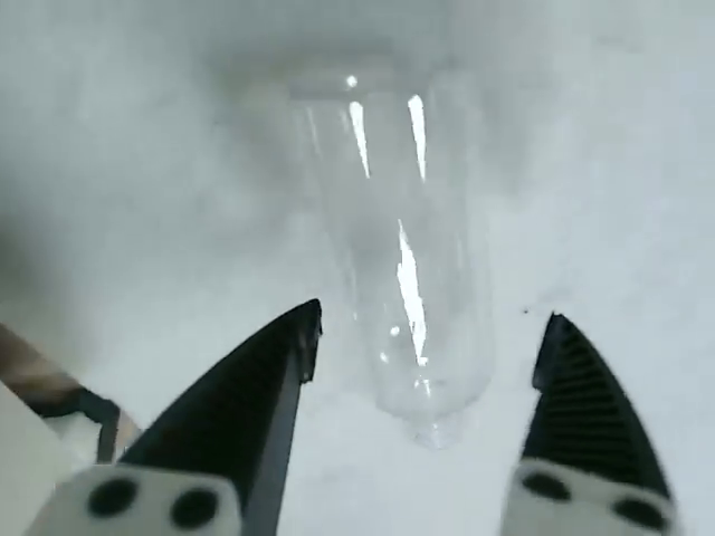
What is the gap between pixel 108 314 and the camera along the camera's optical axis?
0.165m

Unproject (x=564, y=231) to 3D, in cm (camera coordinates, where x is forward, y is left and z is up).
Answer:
(16.2, -6.8, 0.9)

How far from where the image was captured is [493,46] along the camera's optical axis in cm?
13.7

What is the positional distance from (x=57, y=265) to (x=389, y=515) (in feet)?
0.523

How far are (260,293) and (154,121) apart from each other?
60mm

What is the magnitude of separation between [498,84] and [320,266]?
7.5 centimetres

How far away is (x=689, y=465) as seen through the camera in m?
0.211

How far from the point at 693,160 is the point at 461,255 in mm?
75

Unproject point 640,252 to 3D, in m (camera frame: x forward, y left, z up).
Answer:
(0.167, -0.095, 0.003)

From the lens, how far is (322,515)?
0.691ft

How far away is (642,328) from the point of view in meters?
0.180

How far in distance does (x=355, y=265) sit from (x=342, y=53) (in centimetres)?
6.3

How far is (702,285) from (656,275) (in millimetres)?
18

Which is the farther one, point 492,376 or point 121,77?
point 492,376

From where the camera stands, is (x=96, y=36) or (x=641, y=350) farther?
(x=641, y=350)

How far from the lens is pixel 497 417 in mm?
192

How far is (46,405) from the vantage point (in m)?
0.180

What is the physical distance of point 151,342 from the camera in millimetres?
170

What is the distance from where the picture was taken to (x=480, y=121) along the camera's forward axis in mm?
146

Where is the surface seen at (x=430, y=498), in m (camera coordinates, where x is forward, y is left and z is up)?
(0.209, -0.033, -0.098)

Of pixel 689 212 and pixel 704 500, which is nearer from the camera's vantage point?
pixel 689 212
